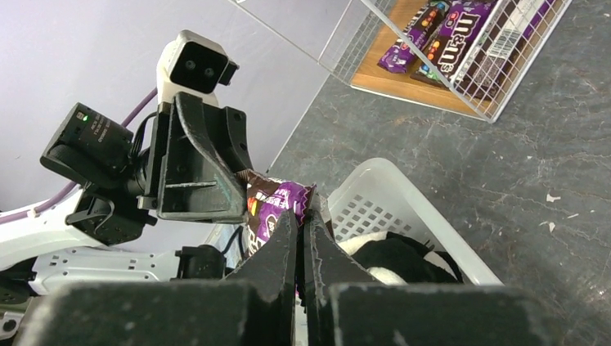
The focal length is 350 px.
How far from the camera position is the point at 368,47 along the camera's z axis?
61.8cm

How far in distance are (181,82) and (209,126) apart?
0.168ft

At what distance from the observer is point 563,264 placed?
0.275m

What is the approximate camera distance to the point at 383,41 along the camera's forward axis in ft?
1.880

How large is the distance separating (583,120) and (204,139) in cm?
31.9

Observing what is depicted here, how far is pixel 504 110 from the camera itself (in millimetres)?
369

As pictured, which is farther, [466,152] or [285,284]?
[466,152]

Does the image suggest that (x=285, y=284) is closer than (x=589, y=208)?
Yes

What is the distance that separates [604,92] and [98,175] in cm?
44.9

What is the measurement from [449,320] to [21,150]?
0.866m

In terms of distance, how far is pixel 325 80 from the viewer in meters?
0.719

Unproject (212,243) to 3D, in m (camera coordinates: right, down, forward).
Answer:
(-0.225, 0.170, 0.851)

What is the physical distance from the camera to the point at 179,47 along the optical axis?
0.971ft

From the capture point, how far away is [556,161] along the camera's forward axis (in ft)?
1.011

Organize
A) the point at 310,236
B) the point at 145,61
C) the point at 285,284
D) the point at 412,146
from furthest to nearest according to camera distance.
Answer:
the point at 145,61 → the point at 412,146 → the point at 310,236 → the point at 285,284

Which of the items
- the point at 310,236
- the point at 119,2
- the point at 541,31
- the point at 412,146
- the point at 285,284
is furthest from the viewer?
the point at 119,2

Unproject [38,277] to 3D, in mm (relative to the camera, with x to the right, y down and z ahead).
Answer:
(-364, 142, 474)

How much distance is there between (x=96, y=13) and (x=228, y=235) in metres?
0.492

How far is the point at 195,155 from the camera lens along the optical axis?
27.0 cm

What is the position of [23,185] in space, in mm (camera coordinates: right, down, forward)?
(-576, 25, 714)

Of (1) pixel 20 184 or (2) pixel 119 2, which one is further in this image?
(1) pixel 20 184

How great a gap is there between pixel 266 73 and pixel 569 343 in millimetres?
767

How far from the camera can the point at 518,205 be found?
1.053 feet
